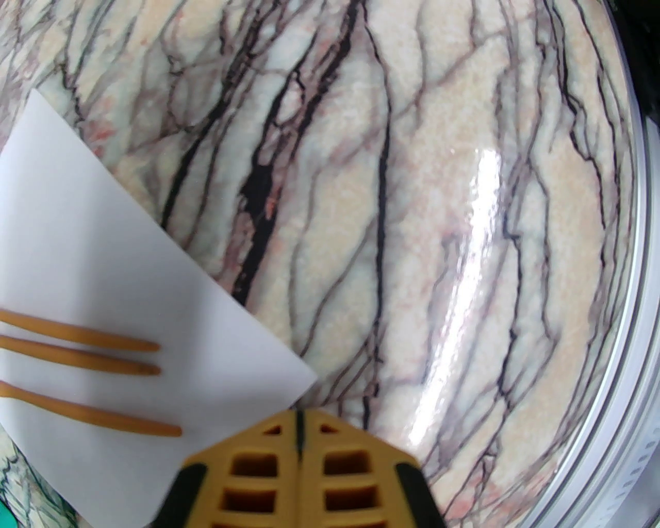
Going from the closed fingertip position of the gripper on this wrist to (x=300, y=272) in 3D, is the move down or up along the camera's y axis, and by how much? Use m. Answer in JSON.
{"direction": "up", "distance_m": 0.040}

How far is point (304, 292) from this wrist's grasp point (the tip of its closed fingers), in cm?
4.0

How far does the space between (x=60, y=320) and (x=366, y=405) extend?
13.6 centimetres

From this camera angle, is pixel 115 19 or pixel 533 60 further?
pixel 115 19

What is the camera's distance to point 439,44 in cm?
10.6

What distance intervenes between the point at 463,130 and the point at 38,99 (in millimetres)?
204

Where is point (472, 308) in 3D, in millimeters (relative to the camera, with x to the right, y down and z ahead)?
(60, 19, 107)

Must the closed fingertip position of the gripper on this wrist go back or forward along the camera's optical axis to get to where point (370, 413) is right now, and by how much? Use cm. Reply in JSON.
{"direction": "forward", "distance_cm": 2.0}

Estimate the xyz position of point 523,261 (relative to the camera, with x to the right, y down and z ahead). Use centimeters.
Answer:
(8.1, 0.3, 10.5)

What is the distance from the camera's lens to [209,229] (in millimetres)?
117

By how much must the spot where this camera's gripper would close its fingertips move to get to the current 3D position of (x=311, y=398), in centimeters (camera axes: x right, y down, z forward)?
(0.9, 0.6, 2.3)

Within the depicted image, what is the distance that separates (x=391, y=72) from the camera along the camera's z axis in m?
0.108

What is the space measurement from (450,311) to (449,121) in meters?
0.066

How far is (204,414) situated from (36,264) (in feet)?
0.350

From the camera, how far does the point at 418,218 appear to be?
0.358 feet

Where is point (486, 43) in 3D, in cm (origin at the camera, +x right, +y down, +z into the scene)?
(7.6, -8.6, 10.3)

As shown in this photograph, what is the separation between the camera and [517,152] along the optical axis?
10.4 cm

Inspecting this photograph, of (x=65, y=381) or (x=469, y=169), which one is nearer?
(x=469, y=169)

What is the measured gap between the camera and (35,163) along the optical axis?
12.7 centimetres

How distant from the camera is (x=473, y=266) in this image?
10.7 cm

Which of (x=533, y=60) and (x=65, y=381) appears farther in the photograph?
(x=65, y=381)

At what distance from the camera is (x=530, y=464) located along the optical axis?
10.4 cm

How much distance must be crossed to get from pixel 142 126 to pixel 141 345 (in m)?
0.086

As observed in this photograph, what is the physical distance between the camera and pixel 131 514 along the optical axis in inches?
5.01

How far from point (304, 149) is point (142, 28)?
0.102 m
